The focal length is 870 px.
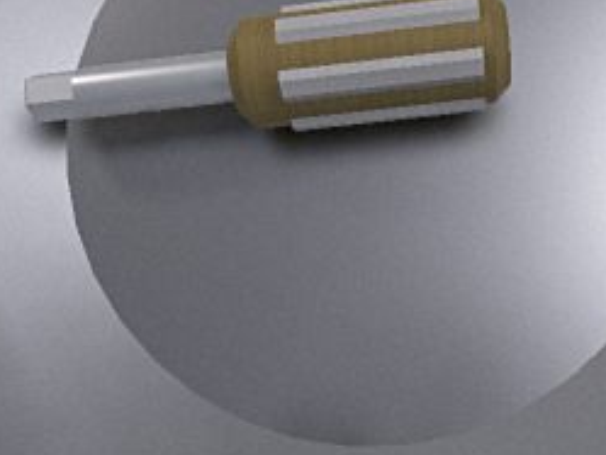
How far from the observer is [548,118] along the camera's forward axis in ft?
0.551

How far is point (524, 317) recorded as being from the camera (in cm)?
16.3

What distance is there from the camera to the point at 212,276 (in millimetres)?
176

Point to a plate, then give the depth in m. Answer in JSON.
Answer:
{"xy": [400, 307], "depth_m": 0.168}

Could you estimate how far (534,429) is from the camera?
0.157 m

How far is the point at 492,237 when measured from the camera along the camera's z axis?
0.166 metres

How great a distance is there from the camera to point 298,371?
0.557 feet

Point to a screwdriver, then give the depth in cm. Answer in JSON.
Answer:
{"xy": [315, 64], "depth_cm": 15.6}
